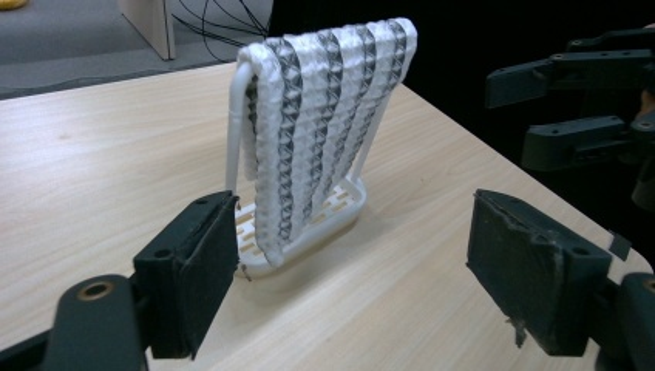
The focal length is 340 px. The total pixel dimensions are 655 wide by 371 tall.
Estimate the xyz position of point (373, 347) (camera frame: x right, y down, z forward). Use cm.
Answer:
(3.7, 13.2, 27.3)

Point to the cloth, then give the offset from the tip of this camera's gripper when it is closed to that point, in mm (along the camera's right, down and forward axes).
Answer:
[325, 116], offset (-11, -50, 96)

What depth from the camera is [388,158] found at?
1.475 ft

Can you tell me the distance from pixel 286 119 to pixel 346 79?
1.88 inches

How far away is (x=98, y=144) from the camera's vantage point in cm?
34.9

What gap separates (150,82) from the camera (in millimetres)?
443

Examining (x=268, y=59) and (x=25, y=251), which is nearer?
(x=268, y=59)

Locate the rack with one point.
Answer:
(309, 232)

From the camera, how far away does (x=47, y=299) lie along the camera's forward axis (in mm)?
240

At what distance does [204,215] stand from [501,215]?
0.065 metres

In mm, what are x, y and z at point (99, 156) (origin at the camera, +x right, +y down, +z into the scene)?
(-232, -29, 338)

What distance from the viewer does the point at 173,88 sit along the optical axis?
44.4 centimetres

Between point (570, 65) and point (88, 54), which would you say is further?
point (88, 54)

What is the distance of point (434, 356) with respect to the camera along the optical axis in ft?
0.920

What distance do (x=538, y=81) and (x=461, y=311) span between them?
212 mm

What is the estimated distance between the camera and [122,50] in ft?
5.078

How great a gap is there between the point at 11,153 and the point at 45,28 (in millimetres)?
1697

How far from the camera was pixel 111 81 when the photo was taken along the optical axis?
1372mm

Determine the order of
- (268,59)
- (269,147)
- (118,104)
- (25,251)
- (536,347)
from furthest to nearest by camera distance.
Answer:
1. (118,104)
2. (536,347)
3. (25,251)
4. (269,147)
5. (268,59)
